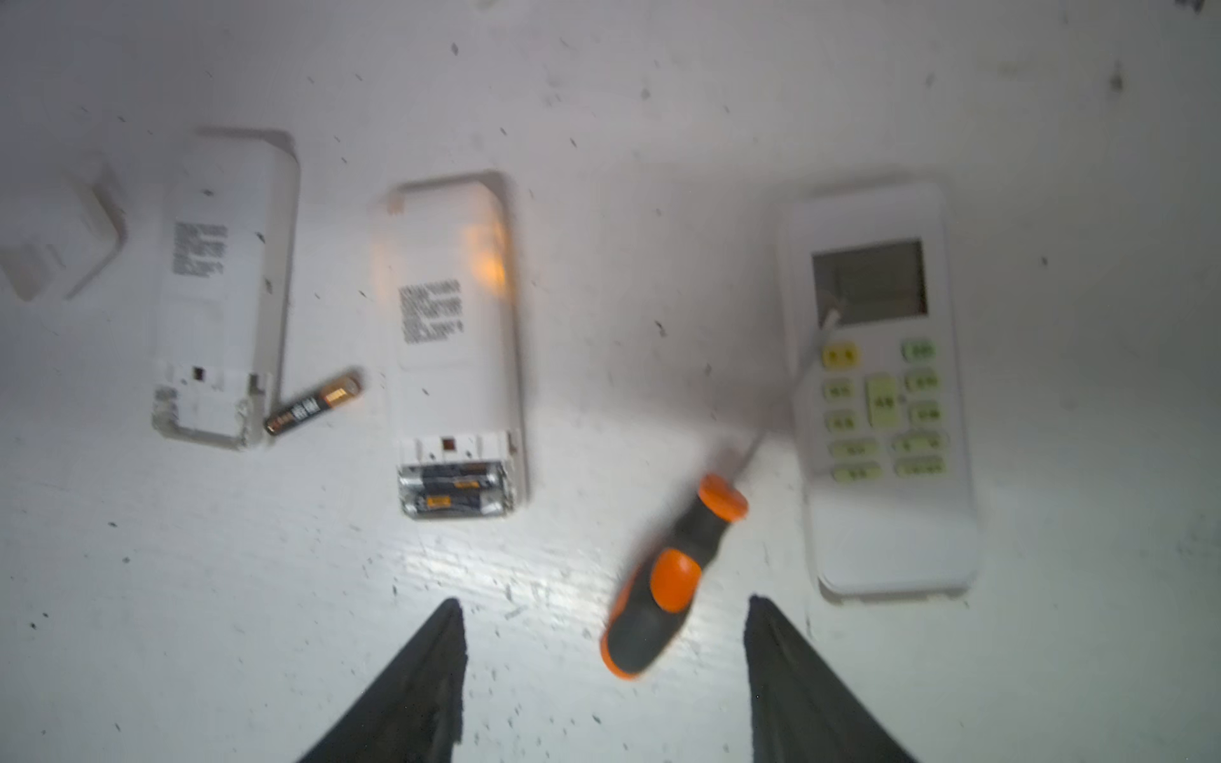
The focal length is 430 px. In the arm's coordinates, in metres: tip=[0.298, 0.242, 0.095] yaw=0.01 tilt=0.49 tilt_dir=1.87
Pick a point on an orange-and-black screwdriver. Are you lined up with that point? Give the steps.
Orange-and-black screwdriver: pixel (666, 580)
Spot straight below the gripper: (634, 505)
Offset right in the image: about 0.013 m
Offset up in the image: about -0.019 m
Image right, in the arm's axes = (cos(yaw), sin(yaw)) = (cos(0.01), sin(0.01)) = (1.000, 0.010)
Image up, in the arm's axes = (-sin(yaw), cos(yaw)) = (-0.010, 1.000)
Move = offset right * image right + offset up * image up = 0.013 * (1.000, 0.010) + (-0.019) * (-0.010, 1.000) = (0.013, -0.019) m
Goal = tip + move = (0.298, 0.242) + (0.013, -0.019) = (0.311, 0.223) m
Length of the move = sqrt(0.013^2 + (-0.019)^2) = 0.023 m
Lined up (within 0.02 m)? 0.023 >= 0.02, so no
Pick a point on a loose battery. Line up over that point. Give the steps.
Loose battery: pixel (313, 402)
Spot straight below the gripper: (634, 505)
Offset right in the image: about -0.137 m
Offset up in the image: about 0.040 m
Image right, in the arm's axes = (cos(yaw), sin(yaw)) = (cos(0.01), sin(0.01)) = (1.000, 0.010)
Image up, in the arm's axes = (-sin(yaw), cos(yaw)) = (-0.010, 1.000)
Move = offset right * image right + offset up * image up = -0.137 * (1.000, 0.010) + 0.040 * (-0.010, 1.000) = (-0.137, 0.039) m
Goal = tip + move = (0.298, 0.242) + (-0.137, 0.039) = (0.161, 0.281) m
Length of the move = sqrt((-0.137)^2 + 0.039^2) = 0.142 m
Lined up before the move (within 0.02 m)? 0.142 >= 0.02, so no
